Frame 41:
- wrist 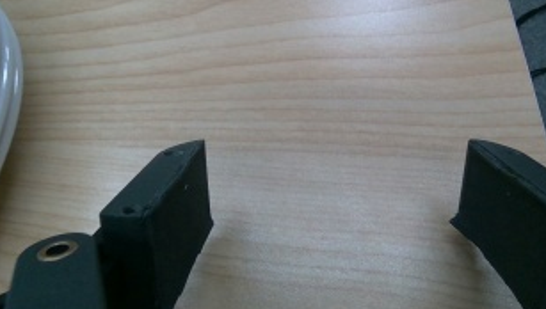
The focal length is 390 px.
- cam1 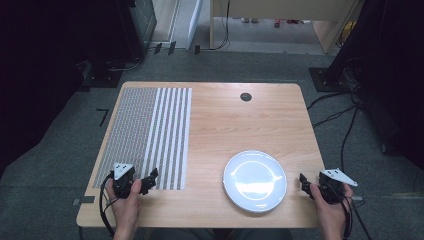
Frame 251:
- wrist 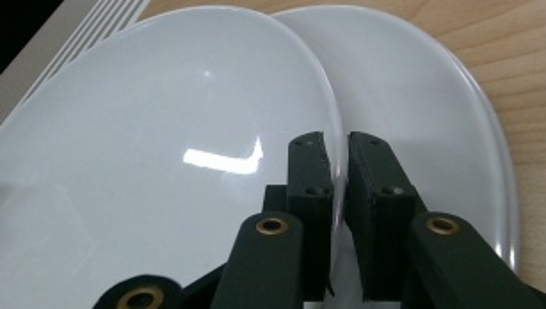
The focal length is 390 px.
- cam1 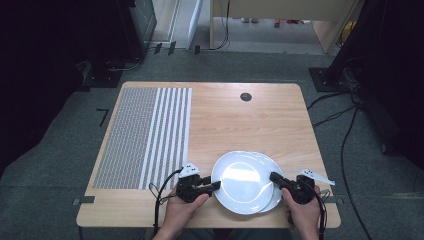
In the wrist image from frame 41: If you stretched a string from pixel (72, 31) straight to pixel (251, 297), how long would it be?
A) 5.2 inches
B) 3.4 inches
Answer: A
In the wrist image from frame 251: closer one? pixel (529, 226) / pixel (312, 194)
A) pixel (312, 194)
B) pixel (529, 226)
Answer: A
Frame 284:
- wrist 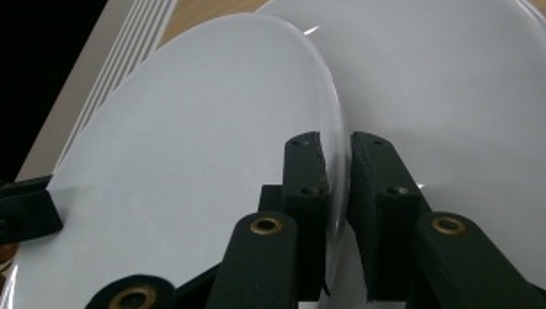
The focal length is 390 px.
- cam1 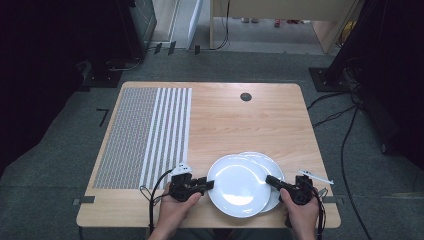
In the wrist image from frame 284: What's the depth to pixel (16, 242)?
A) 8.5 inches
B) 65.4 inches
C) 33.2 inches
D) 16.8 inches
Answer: A
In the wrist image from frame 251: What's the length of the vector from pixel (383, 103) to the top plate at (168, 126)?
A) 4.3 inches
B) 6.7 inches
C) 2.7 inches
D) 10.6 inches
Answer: A
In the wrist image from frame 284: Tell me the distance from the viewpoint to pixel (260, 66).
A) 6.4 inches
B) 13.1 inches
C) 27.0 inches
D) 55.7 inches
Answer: A
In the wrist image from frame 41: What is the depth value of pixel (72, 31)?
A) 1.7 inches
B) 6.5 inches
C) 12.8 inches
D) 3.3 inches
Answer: B
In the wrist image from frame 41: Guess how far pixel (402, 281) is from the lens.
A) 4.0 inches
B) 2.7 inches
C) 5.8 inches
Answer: A
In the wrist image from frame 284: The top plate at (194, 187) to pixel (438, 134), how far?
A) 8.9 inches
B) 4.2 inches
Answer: B
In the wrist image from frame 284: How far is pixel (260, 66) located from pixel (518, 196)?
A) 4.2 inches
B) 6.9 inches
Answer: A
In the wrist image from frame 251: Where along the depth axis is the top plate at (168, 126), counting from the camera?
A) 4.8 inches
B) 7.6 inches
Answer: B
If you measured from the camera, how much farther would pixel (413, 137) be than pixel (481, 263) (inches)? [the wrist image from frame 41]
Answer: 0.8 inches
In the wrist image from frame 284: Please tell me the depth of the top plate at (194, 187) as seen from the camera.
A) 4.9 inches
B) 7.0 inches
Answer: B
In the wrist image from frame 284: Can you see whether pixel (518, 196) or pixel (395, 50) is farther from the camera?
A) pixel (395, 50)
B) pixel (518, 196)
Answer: A
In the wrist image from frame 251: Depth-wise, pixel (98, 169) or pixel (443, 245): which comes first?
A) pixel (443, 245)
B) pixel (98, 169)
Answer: A
